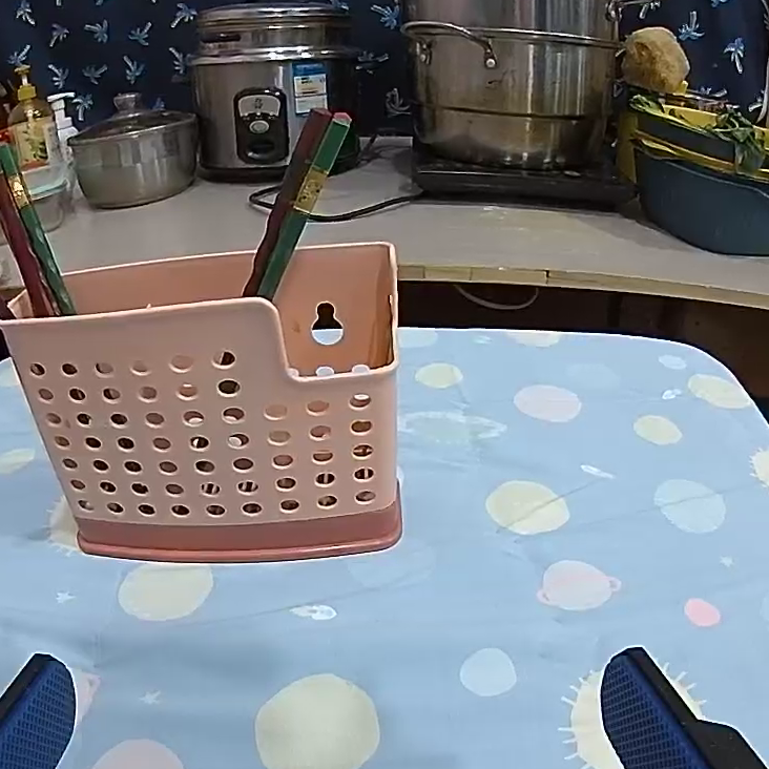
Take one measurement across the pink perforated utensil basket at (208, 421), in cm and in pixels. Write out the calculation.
Real size ~ 15.9 cm
Opposite edges: (196, 257), (219, 561)
Size in the image = sqrt((219 - 196)**2 + (561 - 257)**2) = 305 px
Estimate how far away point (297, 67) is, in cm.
72.9
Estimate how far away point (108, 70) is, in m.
1.00
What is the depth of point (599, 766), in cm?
23.4
